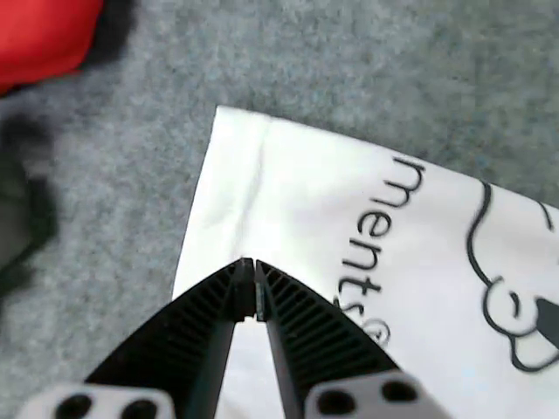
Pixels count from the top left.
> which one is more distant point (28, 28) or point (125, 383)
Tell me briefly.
Point (28, 28) is more distant.
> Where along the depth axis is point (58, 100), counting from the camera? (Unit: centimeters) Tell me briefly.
Roughly 13.7 centimetres from the viewpoint.
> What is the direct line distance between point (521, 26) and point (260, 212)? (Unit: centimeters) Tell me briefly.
About 11.2 centimetres, straight-line.
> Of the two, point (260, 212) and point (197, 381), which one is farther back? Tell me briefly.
Point (260, 212), by depth.
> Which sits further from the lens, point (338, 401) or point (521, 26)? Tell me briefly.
It's point (521, 26).
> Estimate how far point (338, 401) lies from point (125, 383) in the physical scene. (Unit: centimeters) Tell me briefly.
That's roughly 4.2 centimetres.
